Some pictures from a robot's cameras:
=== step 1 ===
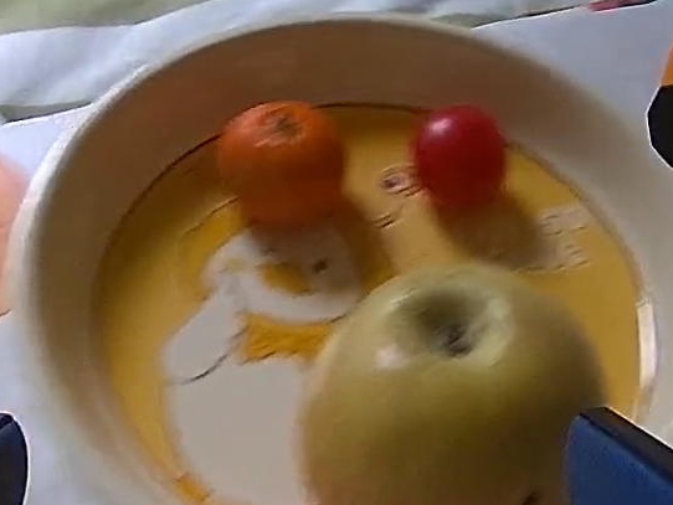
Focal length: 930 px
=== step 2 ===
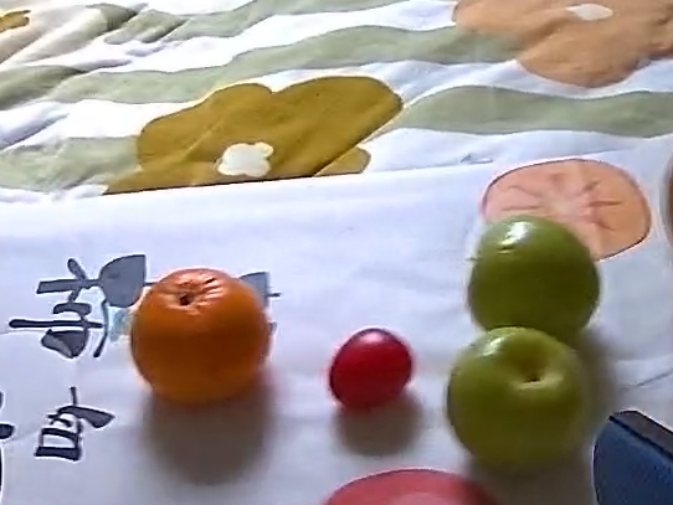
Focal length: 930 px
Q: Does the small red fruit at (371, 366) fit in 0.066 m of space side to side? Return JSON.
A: {"answer": true}
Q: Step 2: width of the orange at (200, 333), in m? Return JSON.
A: {"answer_m": 0.058}
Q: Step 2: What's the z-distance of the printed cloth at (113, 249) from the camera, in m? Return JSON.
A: {"answer_m": 0.471}
